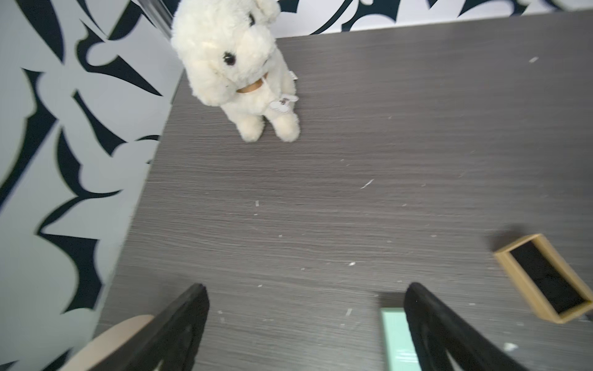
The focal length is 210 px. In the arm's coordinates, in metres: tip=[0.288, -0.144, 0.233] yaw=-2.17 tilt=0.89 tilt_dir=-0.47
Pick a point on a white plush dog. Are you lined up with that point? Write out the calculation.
White plush dog: pixel (223, 41)
Going straight down, the gripper lands at: (325, 281)
Offset right in the image ≈ -0.093 m
Offset up in the image ≈ 0.228 m
Image right, in the arm's axes = (cos(yaw), sin(yaw)) = (cos(-2.17), sin(-2.17)) = (-0.564, -0.826)
Image up, in the arm's axes = (-sin(yaw), cos(yaw)) = (0.826, -0.564)
Move = offset right × image right + offset up × image up = -0.093 × (-0.564, -0.826) + 0.228 × (0.826, -0.564) = (0.241, -0.052) m
Target = tip + move = (0.288, -0.144) + (0.241, -0.052) = (0.529, -0.196) m
Distance to move = √(0.241² + (-0.052)²) = 0.247 m
Lined up (within 0.02 m)? 0.247 ≥ 0.02, so no
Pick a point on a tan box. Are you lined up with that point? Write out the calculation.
Tan box: pixel (523, 267)
Going straight down, the gripper lands at: (325, 281)
Offset right in the image ≈ 0.238 m
Offset up in the image ≈ 0.015 m
Image right, in the arm's axes = (cos(yaw), sin(yaw)) = (cos(-2.17), sin(-2.17)) = (-0.564, -0.826)
Image up, in the arm's axes = (-sin(yaw), cos(yaw)) = (0.826, -0.564)
Move = offset right × image right + offset up × image up = 0.238 × (-0.564, -0.826) + 0.015 × (0.826, -0.564) = (-0.122, -0.205) m
Target = tip + move = (0.288, -0.144) + (-0.122, -0.205) = (0.166, -0.349) m
Distance to move = √((-0.122)² + (-0.205)²) = 0.239 m
Lined up (within 0.02 m)? 0.239 ≥ 0.02, so no
